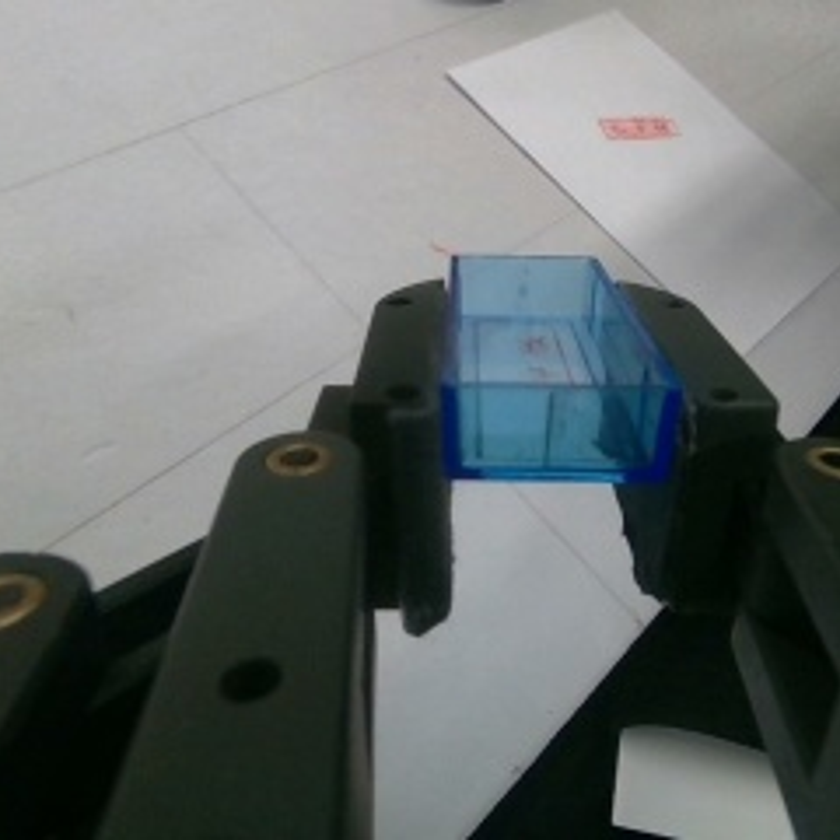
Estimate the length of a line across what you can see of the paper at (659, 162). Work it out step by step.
Physical size ≈ 14.5 cm
Endpoints: (533, 43), (802, 298)
Size in pixels = √((802 - 533)² + (298 - 43)²) = 371 px
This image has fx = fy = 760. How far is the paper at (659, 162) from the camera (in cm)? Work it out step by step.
Distance from the camera = focal length · physical size / size in pixels = 760 · 14.5 / 371 = 29.7 cm
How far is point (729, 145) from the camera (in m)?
0.308
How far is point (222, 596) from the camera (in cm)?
6.0
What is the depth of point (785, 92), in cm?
33.9
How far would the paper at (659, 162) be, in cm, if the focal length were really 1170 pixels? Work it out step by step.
Distance from the camera = focal length · physical size / size in pixels = 1170 · 14.5 / 371 = 45.7 cm
